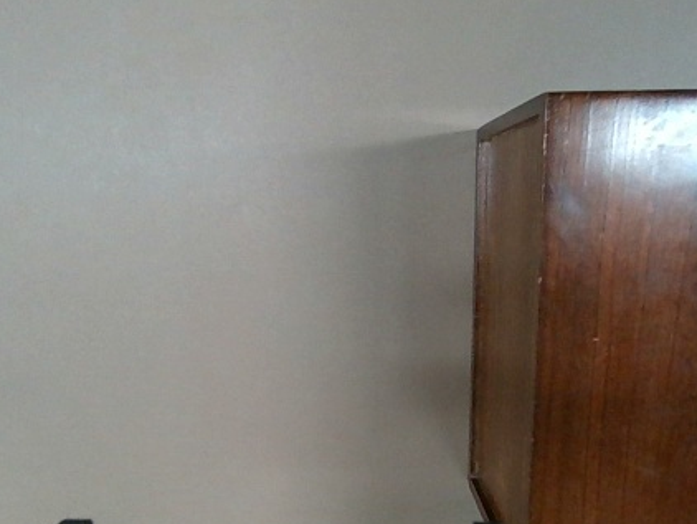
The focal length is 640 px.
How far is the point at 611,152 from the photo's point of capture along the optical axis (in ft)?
1.312

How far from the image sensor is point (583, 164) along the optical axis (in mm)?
400

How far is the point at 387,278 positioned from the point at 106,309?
27.9cm

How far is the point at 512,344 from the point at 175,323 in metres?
0.330

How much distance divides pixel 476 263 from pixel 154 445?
370 mm

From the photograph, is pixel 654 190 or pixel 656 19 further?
pixel 656 19

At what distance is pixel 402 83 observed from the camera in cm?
60.3

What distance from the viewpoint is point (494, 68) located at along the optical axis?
601 mm

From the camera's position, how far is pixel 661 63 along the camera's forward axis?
601 mm

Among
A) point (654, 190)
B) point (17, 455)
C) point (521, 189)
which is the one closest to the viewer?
point (654, 190)

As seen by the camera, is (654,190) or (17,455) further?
(17,455)

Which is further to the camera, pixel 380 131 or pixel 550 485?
pixel 380 131

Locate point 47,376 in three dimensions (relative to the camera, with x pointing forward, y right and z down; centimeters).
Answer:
(62.9, -30.6, 11.5)

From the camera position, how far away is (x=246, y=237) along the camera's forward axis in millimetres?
616

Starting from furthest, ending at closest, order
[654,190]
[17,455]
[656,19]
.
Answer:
1. [17,455]
2. [656,19]
3. [654,190]

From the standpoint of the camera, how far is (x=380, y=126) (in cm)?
60.6

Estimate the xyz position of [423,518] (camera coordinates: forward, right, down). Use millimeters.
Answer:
(641, 77, 263)

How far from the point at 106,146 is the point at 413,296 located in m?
0.326

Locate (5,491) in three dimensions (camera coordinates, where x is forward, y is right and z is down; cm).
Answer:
(64.0, -36.2, 24.1)

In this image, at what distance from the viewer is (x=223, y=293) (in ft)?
2.038

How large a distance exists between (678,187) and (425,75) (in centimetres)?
27.0

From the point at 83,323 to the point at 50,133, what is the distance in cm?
18.5

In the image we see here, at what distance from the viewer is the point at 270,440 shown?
63.5 cm
